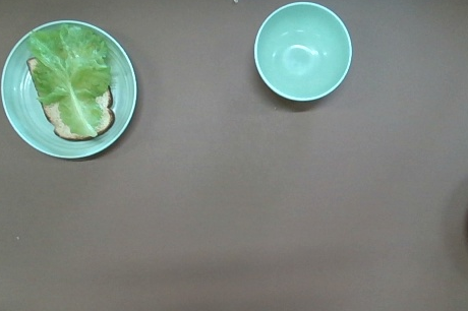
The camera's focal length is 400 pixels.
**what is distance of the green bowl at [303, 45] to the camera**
58.1 centimeters

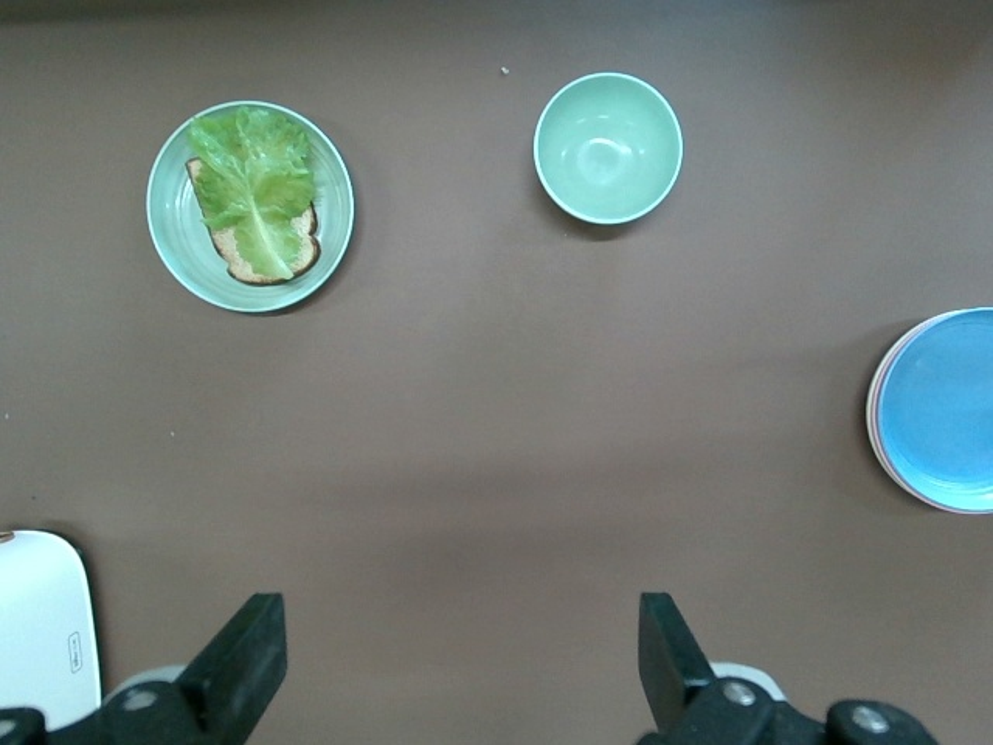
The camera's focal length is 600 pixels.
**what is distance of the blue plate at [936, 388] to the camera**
58.6 centimeters

